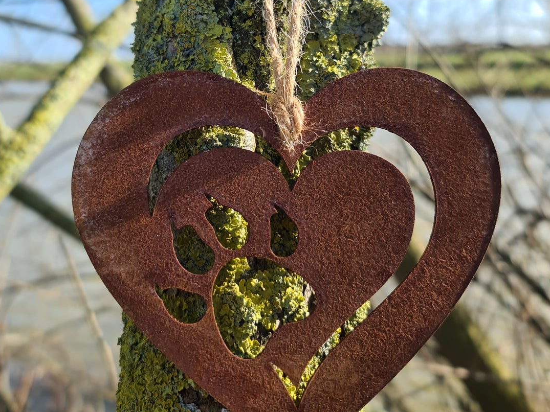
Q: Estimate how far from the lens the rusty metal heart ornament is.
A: Approximately 22.9 cm.
